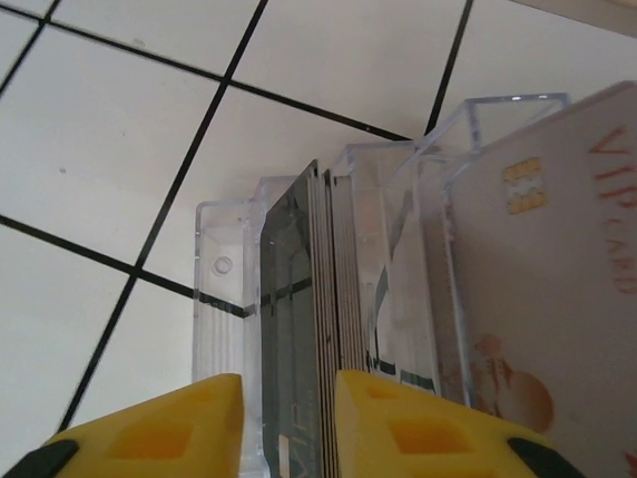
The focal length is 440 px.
Measured at the fingertips, my distance to the pale vip card at 541,212 is 2.5 inches.
